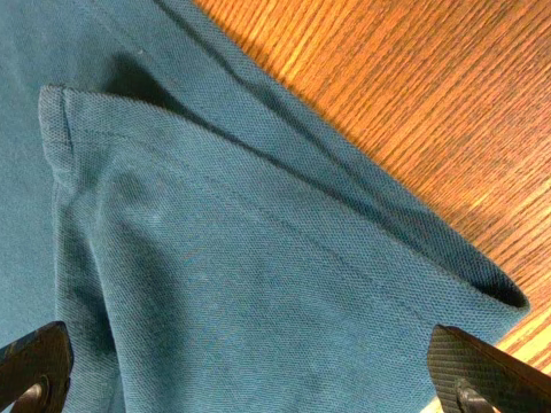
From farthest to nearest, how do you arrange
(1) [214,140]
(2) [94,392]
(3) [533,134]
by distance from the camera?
(2) [94,392] → (1) [214,140] → (3) [533,134]

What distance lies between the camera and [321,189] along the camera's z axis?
0.144 m

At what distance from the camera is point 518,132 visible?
0.407 ft

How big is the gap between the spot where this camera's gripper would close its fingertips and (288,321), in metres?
0.061

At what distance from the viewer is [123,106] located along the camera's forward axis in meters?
0.150

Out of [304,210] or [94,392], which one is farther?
[94,392]

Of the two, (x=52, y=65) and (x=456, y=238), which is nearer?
(x=456, y=238)

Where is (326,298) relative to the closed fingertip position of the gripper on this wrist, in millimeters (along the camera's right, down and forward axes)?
(25, 2, 53)

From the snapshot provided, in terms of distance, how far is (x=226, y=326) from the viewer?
0.158 m

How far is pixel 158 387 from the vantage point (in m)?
0.160

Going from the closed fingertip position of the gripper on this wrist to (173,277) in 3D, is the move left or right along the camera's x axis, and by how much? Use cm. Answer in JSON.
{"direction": "left", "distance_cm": 4.0}

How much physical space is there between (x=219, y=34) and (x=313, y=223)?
0.267ft

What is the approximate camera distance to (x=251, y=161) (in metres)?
0.146

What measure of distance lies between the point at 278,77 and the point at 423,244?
81 mm

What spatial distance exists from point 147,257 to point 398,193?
105 mm

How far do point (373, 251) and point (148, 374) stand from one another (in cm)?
10.9

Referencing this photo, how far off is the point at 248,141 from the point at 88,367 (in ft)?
0.415

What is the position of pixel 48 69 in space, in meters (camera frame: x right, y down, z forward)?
(-0.104, -0.063, 0.165)

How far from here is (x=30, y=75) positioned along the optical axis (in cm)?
16.8

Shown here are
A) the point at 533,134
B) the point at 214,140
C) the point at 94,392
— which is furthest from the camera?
the point at 94,392

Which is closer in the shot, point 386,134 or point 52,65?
point 386,134

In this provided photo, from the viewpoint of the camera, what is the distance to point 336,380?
6.00 inches

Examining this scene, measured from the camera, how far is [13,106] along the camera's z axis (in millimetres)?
174

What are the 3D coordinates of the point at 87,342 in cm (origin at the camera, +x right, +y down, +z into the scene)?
(-8.6, 6.3, 16.7)

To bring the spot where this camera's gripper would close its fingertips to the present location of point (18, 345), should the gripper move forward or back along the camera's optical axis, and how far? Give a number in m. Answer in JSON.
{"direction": "back", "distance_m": 0.021}

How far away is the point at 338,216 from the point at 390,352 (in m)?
0.056

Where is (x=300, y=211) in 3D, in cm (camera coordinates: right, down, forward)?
(0.9, 0.2, 14.5)
